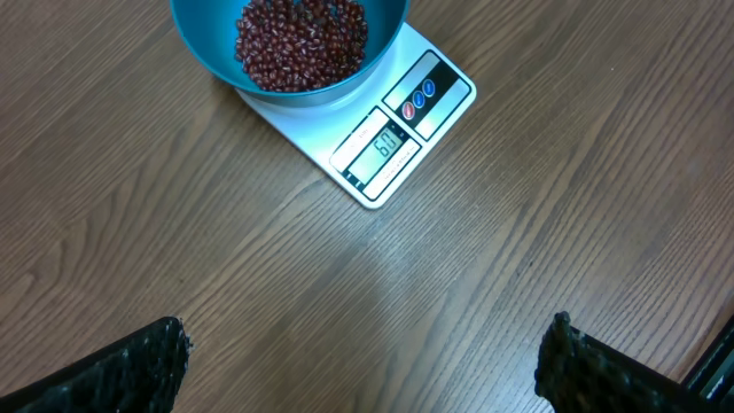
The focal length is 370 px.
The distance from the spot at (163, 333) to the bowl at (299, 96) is twenty centimetres.
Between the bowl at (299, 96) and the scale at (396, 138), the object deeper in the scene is the scale.
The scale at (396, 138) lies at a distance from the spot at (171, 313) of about twenty-five centimetres.
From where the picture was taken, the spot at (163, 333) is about nine centimetres away.
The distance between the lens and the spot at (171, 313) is thirty-two centimetres.
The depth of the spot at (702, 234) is thirty-five centimetres.
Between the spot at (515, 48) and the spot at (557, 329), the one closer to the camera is the spot at (557, 329).
